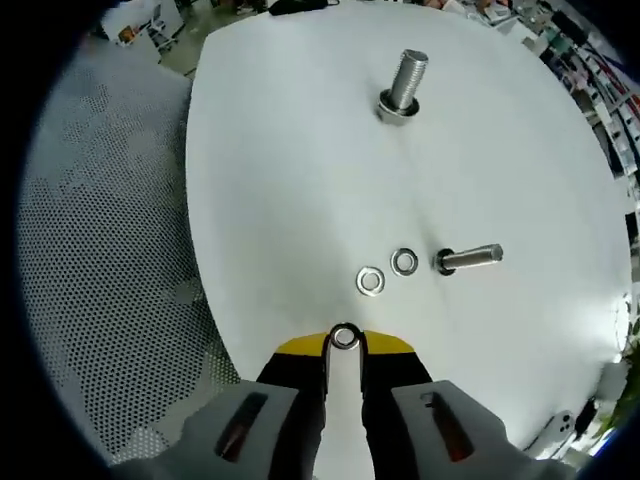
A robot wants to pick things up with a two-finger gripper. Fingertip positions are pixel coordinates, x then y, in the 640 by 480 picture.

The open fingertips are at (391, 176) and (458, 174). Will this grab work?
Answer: No

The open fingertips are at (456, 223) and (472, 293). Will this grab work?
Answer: Yes

